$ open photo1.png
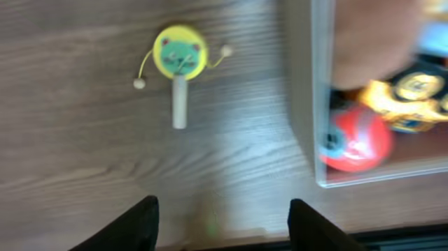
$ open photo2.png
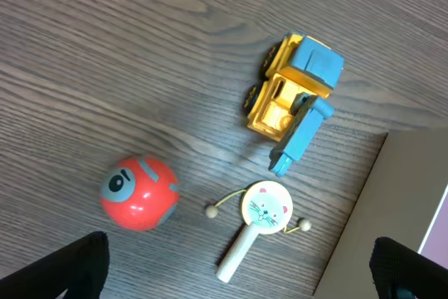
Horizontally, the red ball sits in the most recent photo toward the left.
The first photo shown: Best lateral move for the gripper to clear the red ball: left.
